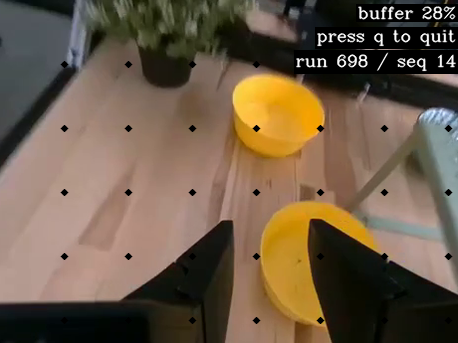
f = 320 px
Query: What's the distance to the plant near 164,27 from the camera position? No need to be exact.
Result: Roughly 32 centimetres.
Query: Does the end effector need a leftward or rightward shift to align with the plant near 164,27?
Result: Left.
